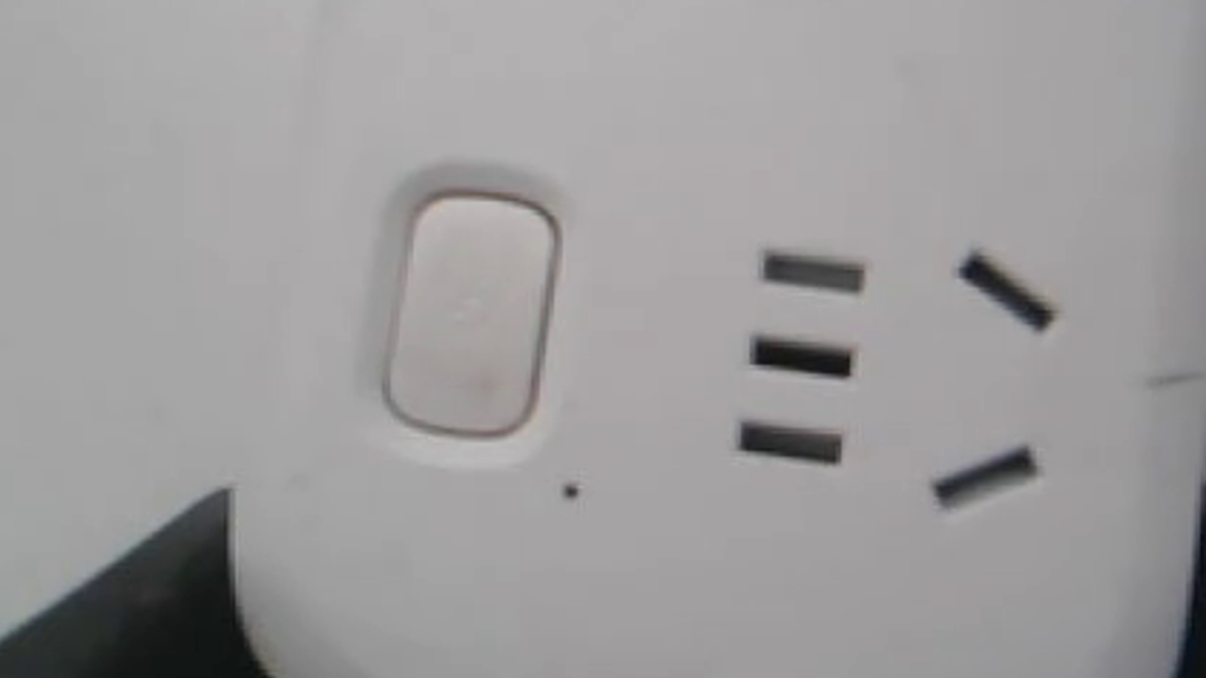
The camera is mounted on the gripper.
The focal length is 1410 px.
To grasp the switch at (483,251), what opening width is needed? It's about 10mm across.
